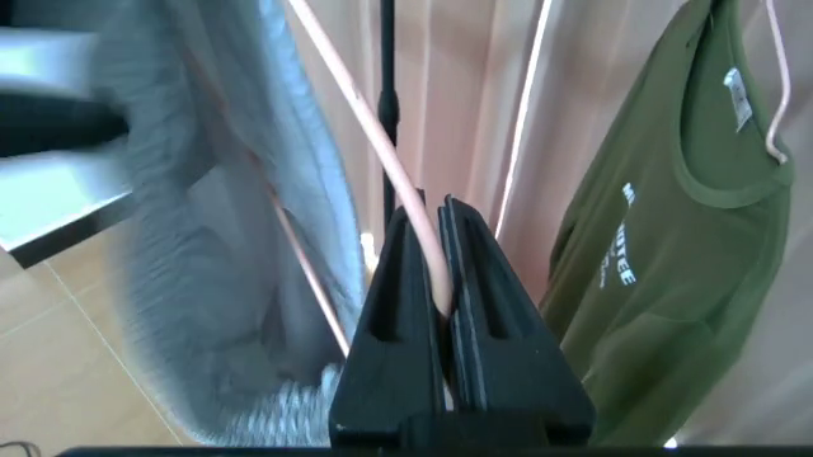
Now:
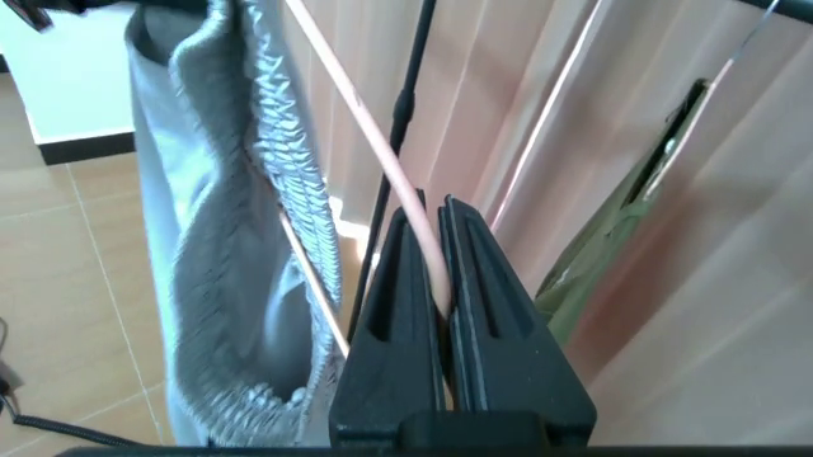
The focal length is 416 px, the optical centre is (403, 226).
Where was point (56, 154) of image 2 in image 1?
[30, 255]
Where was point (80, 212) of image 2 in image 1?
[74, 307]
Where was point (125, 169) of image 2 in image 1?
[100, 251]
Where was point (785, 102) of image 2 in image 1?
out of view
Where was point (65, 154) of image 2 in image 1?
[39, 252]
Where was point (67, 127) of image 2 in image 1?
[30, 224]
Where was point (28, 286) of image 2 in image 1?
[47, 400]
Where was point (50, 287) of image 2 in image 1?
[70, 394]
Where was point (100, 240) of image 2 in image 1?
[105, 329]
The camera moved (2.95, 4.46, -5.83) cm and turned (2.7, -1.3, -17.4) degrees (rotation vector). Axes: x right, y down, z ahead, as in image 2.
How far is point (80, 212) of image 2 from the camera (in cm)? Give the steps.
Match in image 1: (74, 307)
Lens distortion: small
With the camera's turn undone = (74, 307) rotated by (-2.7, 1.3, 17.4) degrees = (76, 226)
Parallax in y = 226 - 212 = 14 px
Pixels from centre = 226 - 226 = 0 px
Depth = (focal length · move down - pixels from centre · move ahead) / parallax = (416 · 4.46 - 0 · (-5.83)) / 14 = (1855.36 - 0) / 14 = 1855.36 / 14 = 132.5 cm
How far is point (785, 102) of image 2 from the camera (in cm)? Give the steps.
Match in image 1: out of view, so can't triangulate
Estimated depth ≈ 48.9 cm
